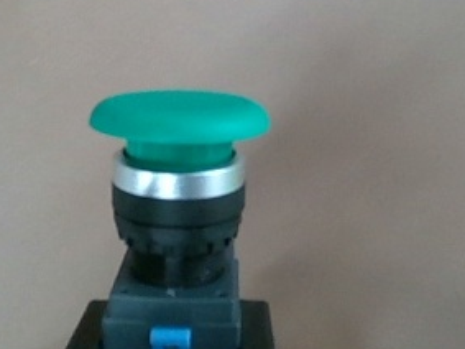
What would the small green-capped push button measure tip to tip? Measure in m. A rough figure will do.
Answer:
0.04
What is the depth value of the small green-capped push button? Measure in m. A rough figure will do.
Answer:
0.13
